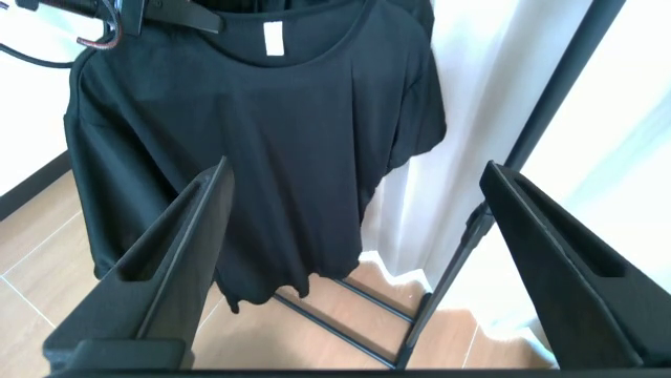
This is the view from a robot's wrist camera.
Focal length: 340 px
camera depth of the point at 634,252 (cm) ... 63.8
the point at 36,198 depth value (cm) ... 138.1
which nearer the point at 656,248 vs the point at 484,288 ... point at 656,248
the point at 126,71 camera depth (cm) ... 40.2
camera distance the point at 51,317 minus the point at 275,97 (cm) ... 62.1
3D dist the point at 126,71 to the point at 275,97 (cm) ... 18.4
